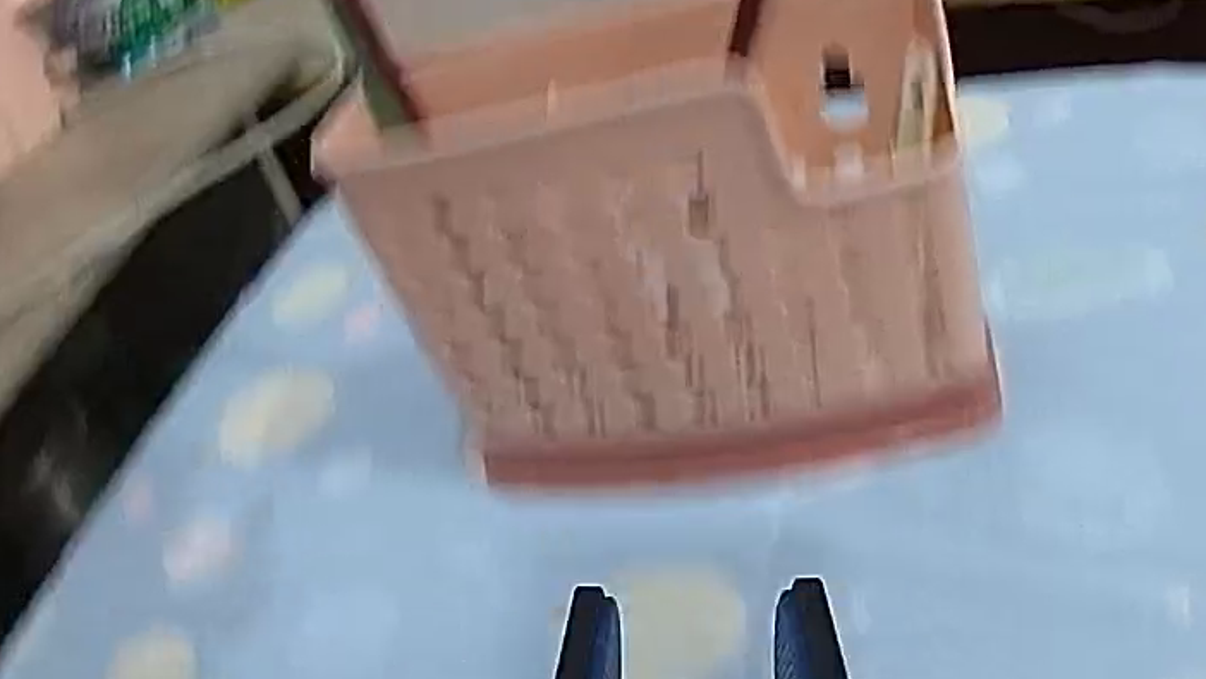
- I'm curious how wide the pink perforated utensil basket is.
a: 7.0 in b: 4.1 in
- a
